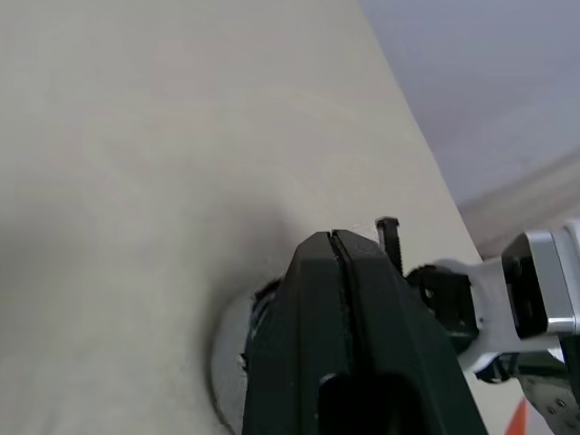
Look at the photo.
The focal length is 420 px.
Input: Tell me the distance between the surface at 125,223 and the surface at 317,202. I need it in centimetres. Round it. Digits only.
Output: 18
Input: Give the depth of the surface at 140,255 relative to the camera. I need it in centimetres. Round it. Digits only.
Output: 21
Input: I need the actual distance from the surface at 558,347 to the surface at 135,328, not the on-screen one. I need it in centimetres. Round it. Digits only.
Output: 19
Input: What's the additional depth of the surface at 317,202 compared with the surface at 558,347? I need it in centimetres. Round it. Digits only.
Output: 17
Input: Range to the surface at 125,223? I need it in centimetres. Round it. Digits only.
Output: 21
